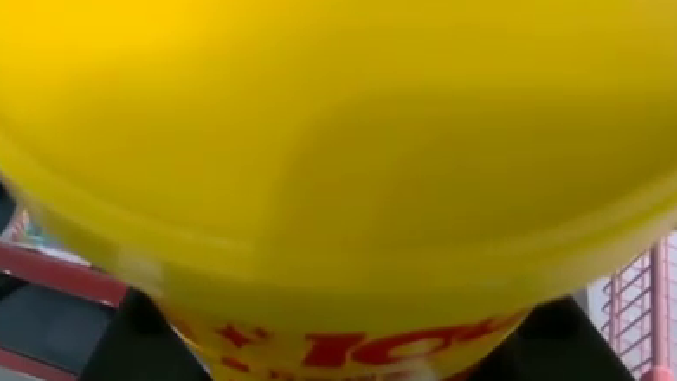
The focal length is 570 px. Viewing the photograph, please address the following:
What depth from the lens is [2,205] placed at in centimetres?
70.2

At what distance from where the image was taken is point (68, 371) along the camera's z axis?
99.2cm

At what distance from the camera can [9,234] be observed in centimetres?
68.1

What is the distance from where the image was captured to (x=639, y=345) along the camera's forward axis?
48.0cm
